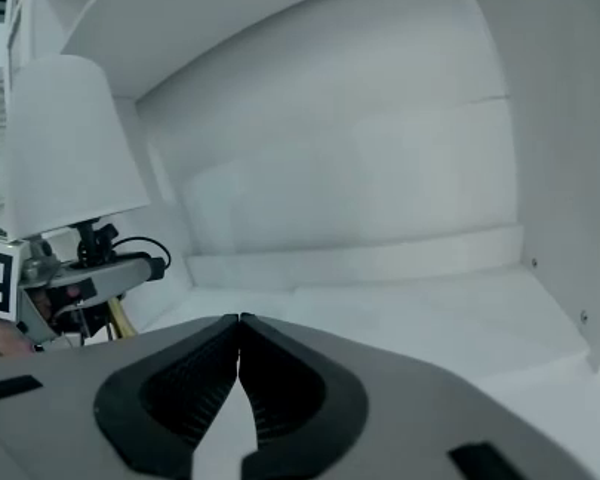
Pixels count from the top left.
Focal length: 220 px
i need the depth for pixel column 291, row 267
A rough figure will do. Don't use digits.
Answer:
forty-five centimetres
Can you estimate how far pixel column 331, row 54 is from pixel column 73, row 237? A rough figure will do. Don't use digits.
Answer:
fifty-four centimetres
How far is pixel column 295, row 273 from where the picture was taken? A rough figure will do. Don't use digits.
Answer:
forty-five centimetres
